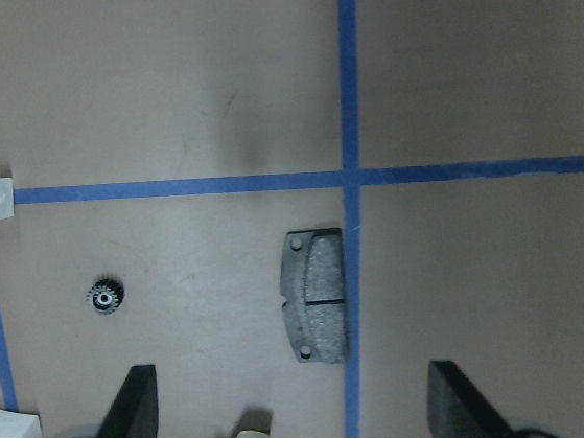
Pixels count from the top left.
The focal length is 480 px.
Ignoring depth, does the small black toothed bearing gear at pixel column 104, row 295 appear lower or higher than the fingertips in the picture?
higher

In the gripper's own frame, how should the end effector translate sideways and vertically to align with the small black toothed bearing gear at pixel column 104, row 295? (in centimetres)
left: 11.4 cm; down: 2.5 cm

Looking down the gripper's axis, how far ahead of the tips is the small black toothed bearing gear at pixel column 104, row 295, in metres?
0.167 m

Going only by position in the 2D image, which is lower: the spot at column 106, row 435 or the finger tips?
the spot at column 106, row 435

